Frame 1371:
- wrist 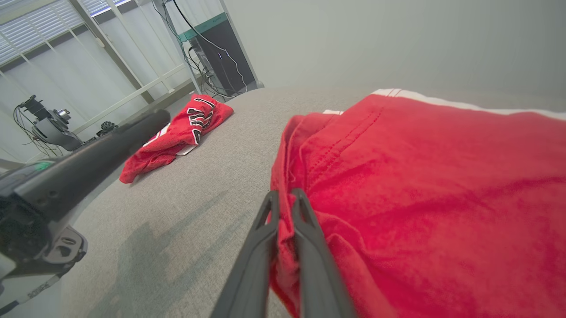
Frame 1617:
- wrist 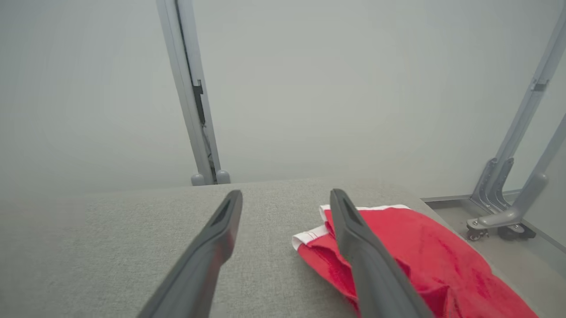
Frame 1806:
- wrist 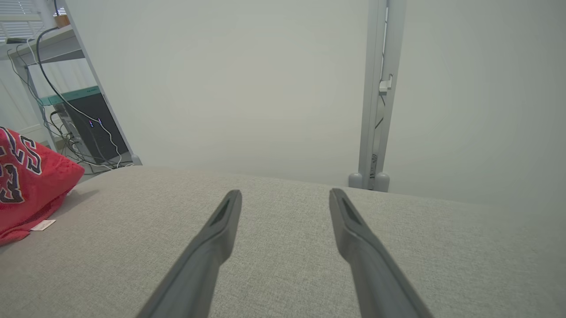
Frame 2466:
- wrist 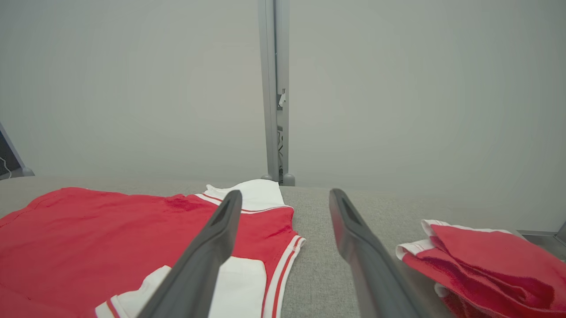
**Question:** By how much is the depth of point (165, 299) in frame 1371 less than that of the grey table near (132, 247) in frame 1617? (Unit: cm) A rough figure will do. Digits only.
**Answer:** 8

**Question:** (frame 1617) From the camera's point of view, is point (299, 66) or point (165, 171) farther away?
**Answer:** point (165, 171)

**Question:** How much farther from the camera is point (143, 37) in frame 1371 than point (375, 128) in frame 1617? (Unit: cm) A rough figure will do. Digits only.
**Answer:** 151

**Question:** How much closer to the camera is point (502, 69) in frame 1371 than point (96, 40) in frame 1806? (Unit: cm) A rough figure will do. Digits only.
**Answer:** 35

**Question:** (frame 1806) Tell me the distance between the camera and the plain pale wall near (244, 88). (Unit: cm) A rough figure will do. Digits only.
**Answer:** 64

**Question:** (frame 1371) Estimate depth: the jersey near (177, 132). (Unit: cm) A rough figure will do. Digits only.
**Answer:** 33

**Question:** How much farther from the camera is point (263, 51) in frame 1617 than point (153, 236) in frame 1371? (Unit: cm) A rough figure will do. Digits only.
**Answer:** 30

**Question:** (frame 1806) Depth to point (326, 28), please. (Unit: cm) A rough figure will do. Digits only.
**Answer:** 49

